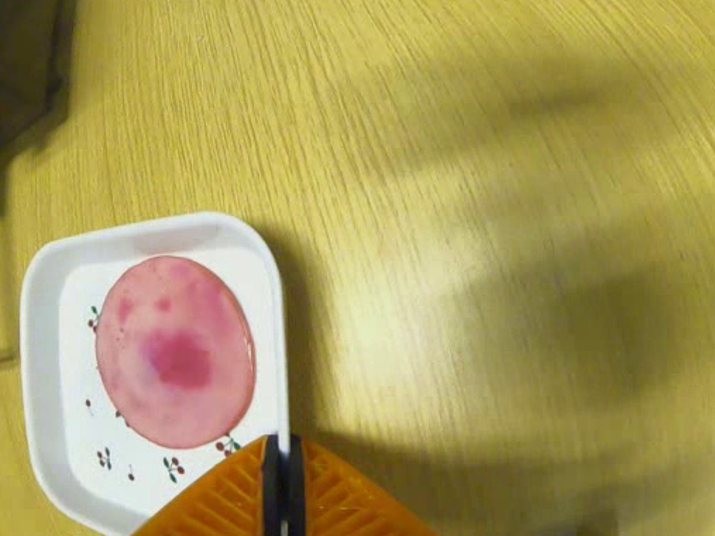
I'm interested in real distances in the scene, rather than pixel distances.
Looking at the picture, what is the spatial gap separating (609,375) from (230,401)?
0.432ft

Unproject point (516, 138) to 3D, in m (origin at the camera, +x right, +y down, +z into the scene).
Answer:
(0.058, -0.051, 0.148)

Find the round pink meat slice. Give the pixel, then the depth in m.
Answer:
(176,350), 0.162 m

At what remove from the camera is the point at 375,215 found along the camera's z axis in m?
0.160

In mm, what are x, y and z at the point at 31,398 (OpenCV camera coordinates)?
(-158, 77, 173)

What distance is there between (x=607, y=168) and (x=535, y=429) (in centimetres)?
10.1

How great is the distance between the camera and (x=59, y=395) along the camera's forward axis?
18.5 cm

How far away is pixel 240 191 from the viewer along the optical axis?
0.181m

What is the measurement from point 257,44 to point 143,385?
0.188 metres

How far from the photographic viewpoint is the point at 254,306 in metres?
0.161

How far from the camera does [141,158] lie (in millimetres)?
200

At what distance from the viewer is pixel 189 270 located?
0.541 ft

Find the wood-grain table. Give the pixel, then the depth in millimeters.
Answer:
(509, 165), 147 millimeters

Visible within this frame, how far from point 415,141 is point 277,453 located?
0.132 metres

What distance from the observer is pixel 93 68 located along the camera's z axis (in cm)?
22.8

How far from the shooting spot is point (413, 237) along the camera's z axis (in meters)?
0.154

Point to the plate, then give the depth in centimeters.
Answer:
(57,405), 18.3 centimeters

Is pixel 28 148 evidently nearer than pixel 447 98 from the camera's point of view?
No

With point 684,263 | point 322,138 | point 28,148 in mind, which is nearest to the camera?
point 684,263

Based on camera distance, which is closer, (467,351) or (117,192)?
(467,351)
